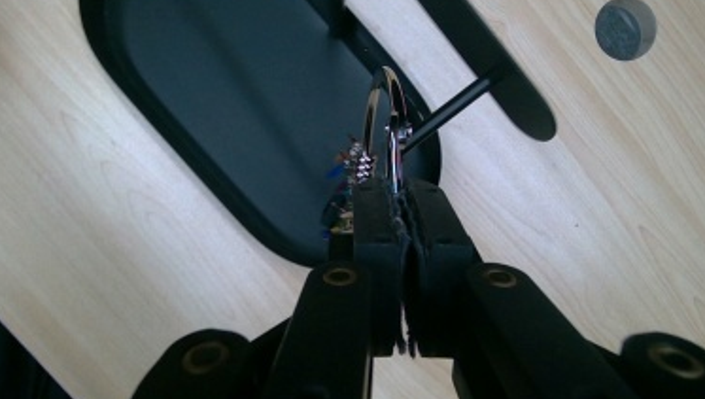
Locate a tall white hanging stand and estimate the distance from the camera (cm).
no tall white hanging stand in this image

Along the viewing direction, how far away is the round grey plug?
32.0 centimetres

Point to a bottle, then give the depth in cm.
can't see any bottle

